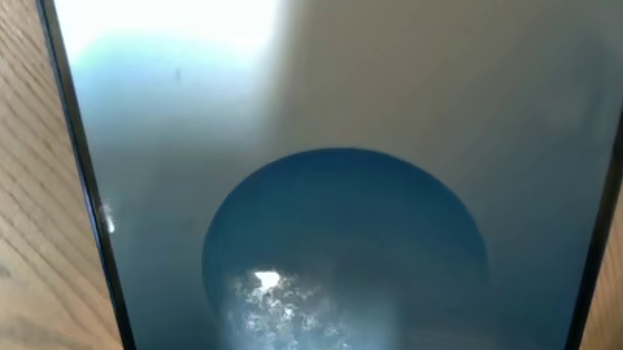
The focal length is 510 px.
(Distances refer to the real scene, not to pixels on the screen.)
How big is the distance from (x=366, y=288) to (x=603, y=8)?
4.9 cm

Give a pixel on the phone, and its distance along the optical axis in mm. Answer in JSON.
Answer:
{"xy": [351, 171], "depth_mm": 70}

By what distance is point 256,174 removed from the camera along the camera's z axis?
7.2 centimetres

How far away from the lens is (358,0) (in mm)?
63

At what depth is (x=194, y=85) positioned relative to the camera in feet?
0.227

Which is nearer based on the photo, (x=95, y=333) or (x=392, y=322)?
(x=392, y=322)

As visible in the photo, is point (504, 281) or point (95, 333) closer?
point (504, 281)

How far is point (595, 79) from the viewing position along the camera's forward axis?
62mm

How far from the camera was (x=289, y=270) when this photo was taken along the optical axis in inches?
3.04

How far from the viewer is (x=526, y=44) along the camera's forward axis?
0.062 m

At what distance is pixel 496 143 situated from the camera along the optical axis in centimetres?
6.7

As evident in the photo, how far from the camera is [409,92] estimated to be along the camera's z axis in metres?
0.066

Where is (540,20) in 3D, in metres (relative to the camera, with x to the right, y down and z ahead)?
(0.028, -0.019, 0.061)

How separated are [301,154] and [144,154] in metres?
0.022

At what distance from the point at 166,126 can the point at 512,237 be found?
0.169ft

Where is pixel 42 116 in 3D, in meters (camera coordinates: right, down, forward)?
(-0.112, -0.024, 0.222)
